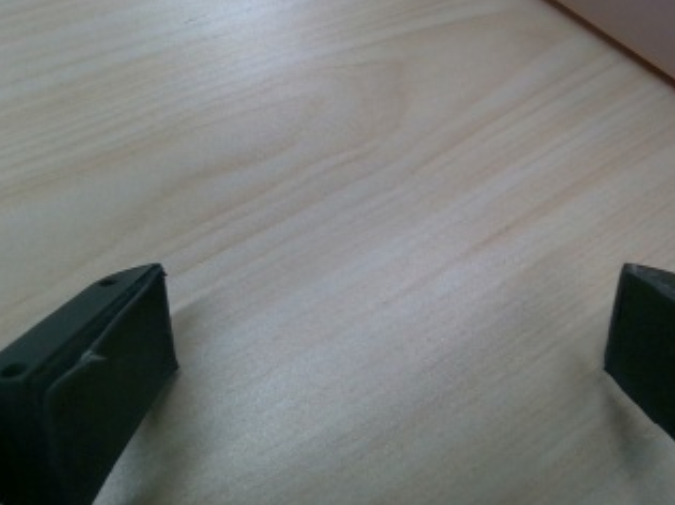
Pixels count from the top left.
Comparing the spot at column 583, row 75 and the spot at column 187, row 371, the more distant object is the spot at column 583, row 75.
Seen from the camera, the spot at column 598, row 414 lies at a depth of ninety-seven millimetres.
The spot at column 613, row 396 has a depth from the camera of ninety-eight millimetres.
